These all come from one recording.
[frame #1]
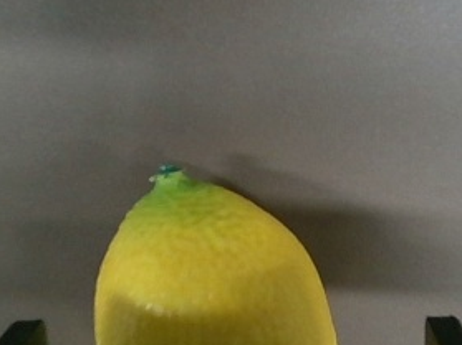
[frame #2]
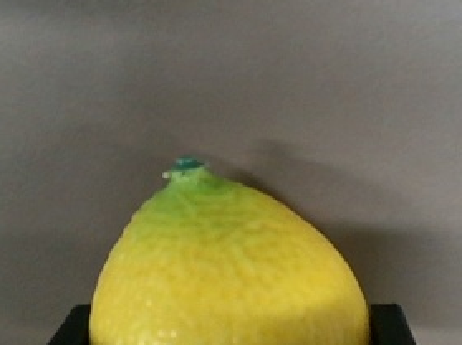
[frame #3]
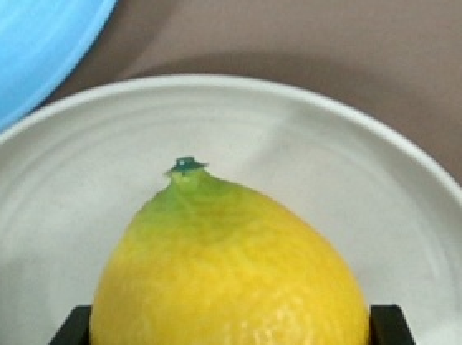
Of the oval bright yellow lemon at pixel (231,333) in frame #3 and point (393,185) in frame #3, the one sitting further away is point (393,185) in frame #3.
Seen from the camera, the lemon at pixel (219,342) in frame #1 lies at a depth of 159 mm.
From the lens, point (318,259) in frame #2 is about 138 mm away.
